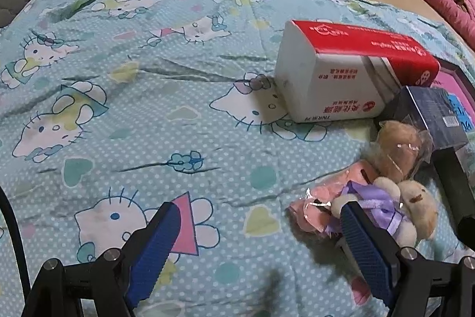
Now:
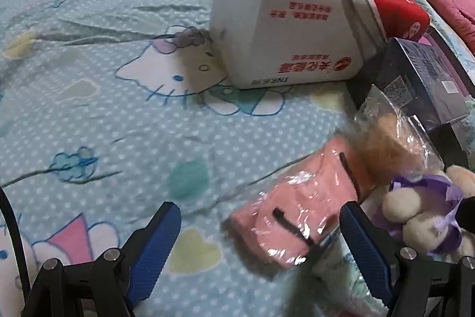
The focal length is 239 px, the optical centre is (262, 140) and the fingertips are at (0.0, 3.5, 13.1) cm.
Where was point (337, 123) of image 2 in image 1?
[362, 149]
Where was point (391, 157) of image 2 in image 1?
[395, 171]
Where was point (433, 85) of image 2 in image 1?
[433, 120]
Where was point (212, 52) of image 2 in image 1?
[277, 95]
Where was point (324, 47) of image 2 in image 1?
[354, 96]
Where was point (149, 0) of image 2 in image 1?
[227, 49]
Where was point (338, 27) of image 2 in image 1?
[363, 82]
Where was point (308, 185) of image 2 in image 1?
[338, 189]
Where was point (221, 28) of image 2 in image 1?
[284, 79]
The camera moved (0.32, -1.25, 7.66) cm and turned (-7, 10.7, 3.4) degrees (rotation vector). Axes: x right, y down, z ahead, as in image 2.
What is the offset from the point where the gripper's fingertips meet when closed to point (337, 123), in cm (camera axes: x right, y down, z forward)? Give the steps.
Match in image 1: (362, 149)
Lens distortion: too large to triangulate
Depth by eye ≈ 17.6 cm
Right of the camera ≈ 5.7 cm
Down from the camera ≈ -1.3 cm
From the fingertips = (right, down, depth) - fingertips = (5.7, -1.3, 17.6) - (0.0, 3.5, 13.1) = (5.7, -4.8, 4.5) cm
Between the fingers? no
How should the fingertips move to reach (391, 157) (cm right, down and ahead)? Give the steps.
Match in image 1: (395, 171)
Lens distortion: too large to triangulate
Depth by eye ≈ 12.7 cm
Right of the camera ≈ 7.7 cm
Down from the camera ≈ 1.0 cm
From the fingertips = (right, down, depth) - fingertips = (7.7, 1.0, 12.7) - (0.0, 3.5, 13.1) = (7.7, -2.5, -0.4) cm
Between the fingers? no
